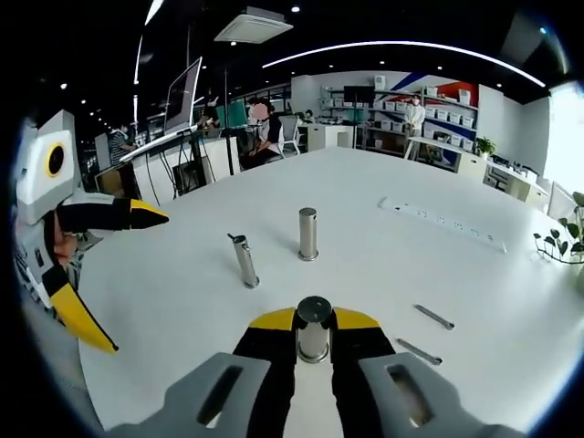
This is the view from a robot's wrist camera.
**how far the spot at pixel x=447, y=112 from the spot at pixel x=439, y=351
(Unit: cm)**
537.2 cm

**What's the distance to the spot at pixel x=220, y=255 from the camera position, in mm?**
247 mm

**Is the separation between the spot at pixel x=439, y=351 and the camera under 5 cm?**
no

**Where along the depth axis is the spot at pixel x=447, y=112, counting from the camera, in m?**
3.152 m

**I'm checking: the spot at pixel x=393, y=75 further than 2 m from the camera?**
yes

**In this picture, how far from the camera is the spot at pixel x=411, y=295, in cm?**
18.1 cm

